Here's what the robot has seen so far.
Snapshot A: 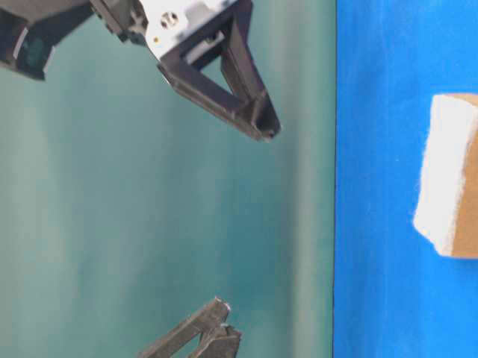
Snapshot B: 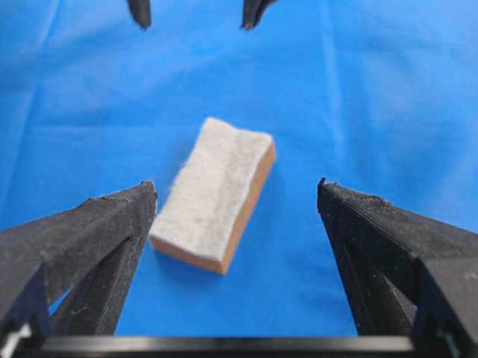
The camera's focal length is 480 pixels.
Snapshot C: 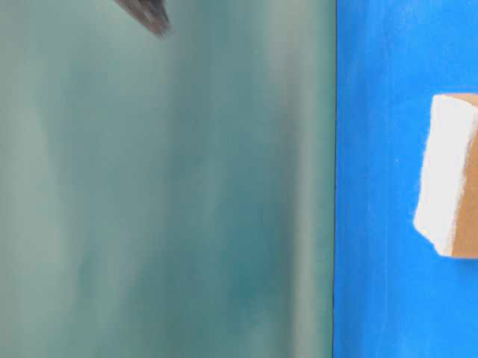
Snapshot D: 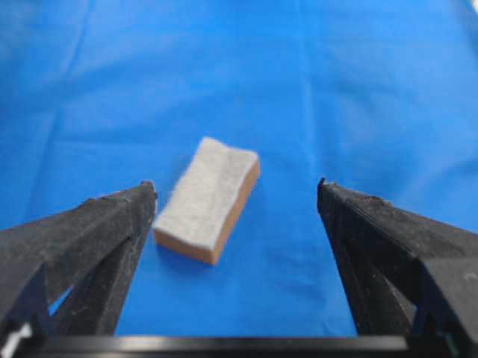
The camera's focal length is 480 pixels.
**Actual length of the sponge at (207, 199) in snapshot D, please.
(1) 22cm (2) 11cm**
(2)

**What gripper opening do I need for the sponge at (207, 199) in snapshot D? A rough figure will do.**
6cm

